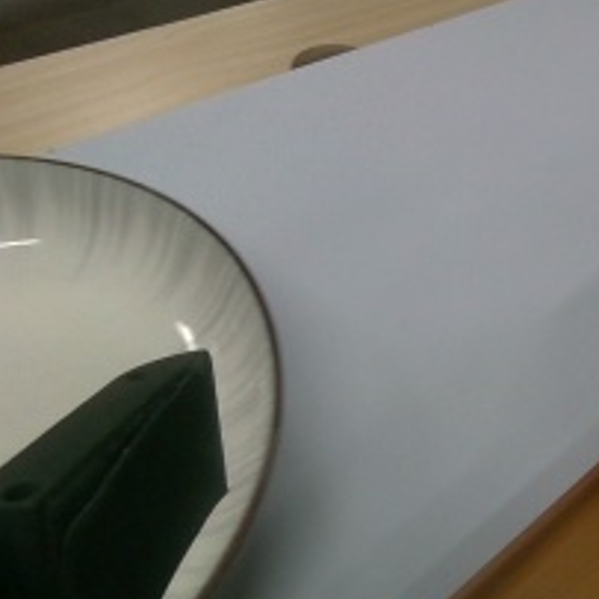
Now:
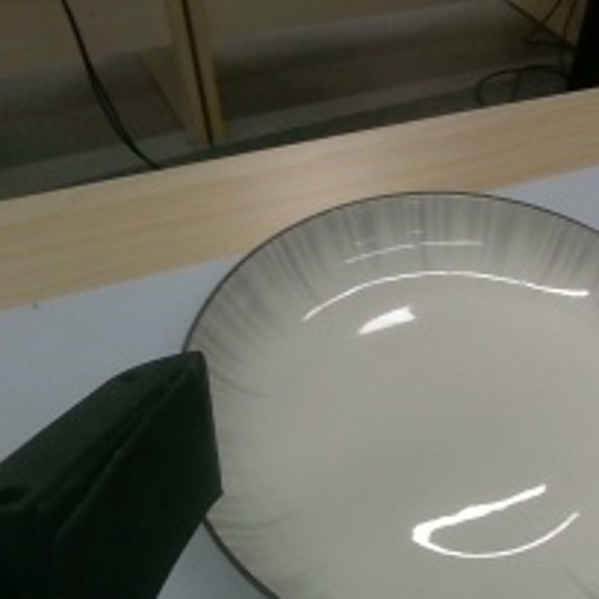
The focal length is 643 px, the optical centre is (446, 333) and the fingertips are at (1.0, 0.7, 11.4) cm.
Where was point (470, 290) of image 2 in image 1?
out of view
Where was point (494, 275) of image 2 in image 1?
[25, 253]
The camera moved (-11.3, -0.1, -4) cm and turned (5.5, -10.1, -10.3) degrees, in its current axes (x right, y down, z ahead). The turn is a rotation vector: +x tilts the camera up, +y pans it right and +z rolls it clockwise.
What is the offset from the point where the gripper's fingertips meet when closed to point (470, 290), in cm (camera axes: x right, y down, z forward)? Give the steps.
Match in image 1: out of view, so can't triangulate
Estimated depth: about 26.8 cm
Right of the camera = (x - centre x) * depth / focal length = (470 - 446) * 26.8 / 643 = 1.0 cm
Down from the camera = (y - centre y) * depth / focal length = (290 - 333) * 26.8 / 643 = -1.8 cm
Offset = (right, down, depth) - fingertips = (1.0, -1.8, 26.8) - (1.0, 0.7, 11.4) = (0.0, -2.5, 15.4) cm
Between the fingers? no
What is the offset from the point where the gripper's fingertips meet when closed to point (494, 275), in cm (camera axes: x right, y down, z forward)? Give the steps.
Match in image 1: (25, 253)
Lens distortion: small
Without the rotation = (25, 253) rotated by (-5.5, 10.1, 10.3) degrees = (188, 262)
Parallax in x = 188 - 494 = -306 px
Pixels from centre = 188 - 446 = -258 px
Depth = (focal length * move right - pixels from centre * move ahead) / parallax = (643 * (-11.3) - (-258) * (-4)) / (-306) = (-7265.9 - 1032) / (-306) = -8297.9 / (-306) = 27.1 cm
Right of the camera = (x - centre x) * depth / focal length = (494 - 446) * 27.1 / 643 = 2.0 cm
Down from the camera = (y - centre y) * depth / focal length = (275 - 333) * 27.1 / 643 = -2.4 cm
Offset = (right, down, depth) - fingertips = (2.0, -2.4, 27.1) - (1.0, 0.7, 11.4) = (1.0, -3.1, 15.7) cm
Between the fingers? no
